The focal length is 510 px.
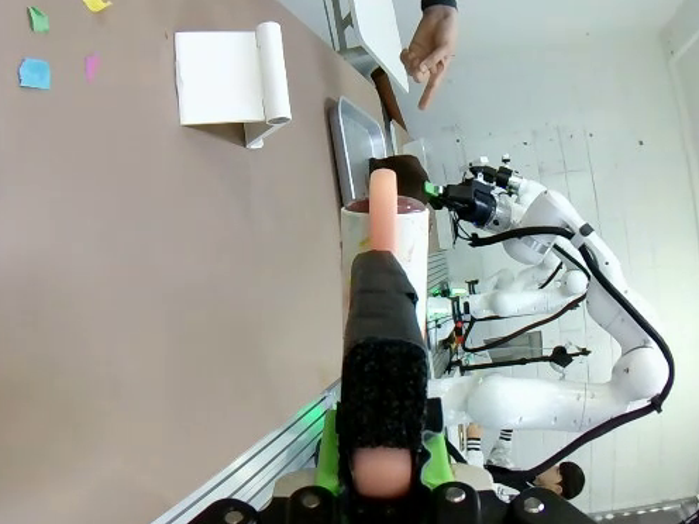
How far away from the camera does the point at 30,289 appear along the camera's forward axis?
0.31 m

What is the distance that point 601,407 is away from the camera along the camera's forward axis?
0.87 m

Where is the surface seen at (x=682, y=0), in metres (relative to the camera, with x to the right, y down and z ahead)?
(2.195, -1.722, 2.542)

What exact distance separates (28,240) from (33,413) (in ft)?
0.40

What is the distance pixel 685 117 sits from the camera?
308.8 centimetres

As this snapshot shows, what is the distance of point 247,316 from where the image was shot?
0.57 metres

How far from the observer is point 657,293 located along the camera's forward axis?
10.827ft

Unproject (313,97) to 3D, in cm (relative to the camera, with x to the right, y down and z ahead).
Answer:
(-5.8, -27.2, 81.7)

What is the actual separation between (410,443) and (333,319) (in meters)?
0.70

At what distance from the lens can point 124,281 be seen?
1.295 feet

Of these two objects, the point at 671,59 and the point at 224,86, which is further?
the point at 671,59

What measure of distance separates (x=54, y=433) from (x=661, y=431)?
4210 mm

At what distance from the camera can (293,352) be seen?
66.3 cm

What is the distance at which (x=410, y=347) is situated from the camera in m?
0.11

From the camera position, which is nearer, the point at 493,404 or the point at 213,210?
the point at 213,210

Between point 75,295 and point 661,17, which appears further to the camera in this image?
point 661,17

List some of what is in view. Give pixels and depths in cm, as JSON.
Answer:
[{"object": "dark rough-surfaced bar", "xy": [385, 337], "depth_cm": 10.7}]

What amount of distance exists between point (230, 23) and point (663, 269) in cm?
365.4
